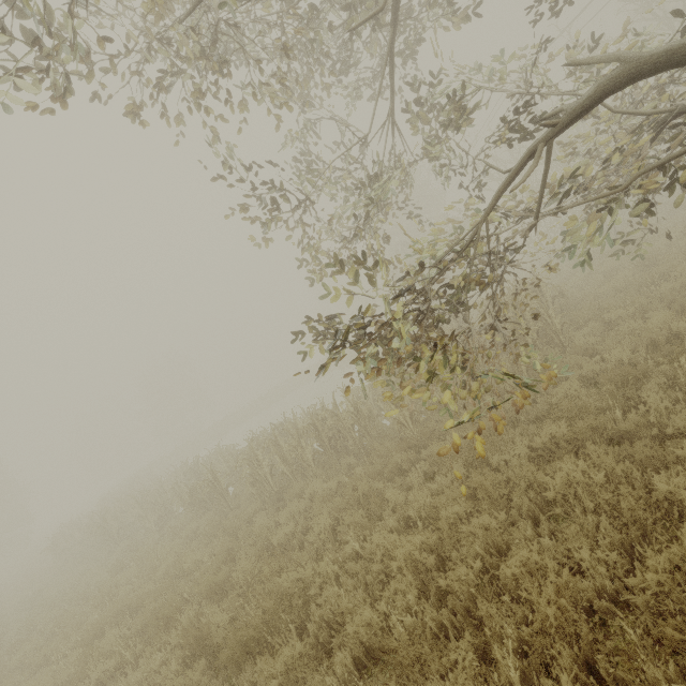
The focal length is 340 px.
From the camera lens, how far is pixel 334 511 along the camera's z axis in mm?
7043

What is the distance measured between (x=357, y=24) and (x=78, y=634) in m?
13.9

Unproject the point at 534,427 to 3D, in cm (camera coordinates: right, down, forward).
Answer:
(345, 152, 618)

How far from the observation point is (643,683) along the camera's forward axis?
2607mm

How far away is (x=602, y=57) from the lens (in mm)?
3461

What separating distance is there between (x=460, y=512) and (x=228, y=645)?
3.65 m

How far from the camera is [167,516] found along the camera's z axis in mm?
14078

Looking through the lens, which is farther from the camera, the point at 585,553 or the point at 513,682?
the point at 585,553

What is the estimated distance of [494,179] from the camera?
20656 millimetres

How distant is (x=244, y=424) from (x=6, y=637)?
91.0 feet

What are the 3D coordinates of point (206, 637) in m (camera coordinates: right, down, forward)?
(-2.14, 4.62, 5.38)

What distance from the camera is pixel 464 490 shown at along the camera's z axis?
338cm

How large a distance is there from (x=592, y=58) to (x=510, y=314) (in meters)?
7.74

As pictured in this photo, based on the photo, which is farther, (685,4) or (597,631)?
(685,4)

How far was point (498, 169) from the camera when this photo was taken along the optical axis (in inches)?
197

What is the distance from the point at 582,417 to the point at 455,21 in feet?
24.6

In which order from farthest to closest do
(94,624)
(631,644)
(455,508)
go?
(94,624) → (455,508) → (631,644)

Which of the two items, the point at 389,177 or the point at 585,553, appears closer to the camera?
the point at 585,553

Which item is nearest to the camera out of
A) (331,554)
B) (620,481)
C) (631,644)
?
(631,644)

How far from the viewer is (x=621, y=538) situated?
3469 millimetres
